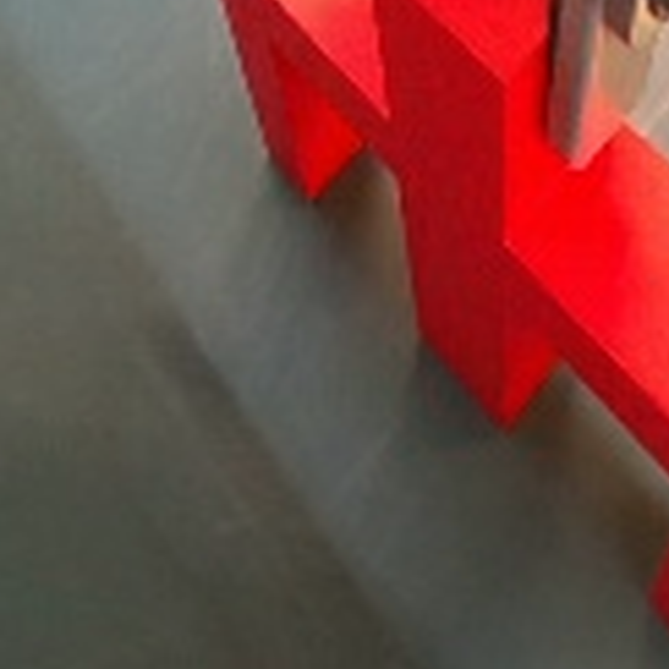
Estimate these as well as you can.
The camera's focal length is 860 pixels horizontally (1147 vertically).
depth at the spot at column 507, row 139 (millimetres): 129
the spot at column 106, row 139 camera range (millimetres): 258
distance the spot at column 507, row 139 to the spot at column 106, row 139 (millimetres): 160
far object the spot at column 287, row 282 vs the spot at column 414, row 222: spot at column 287, row 282
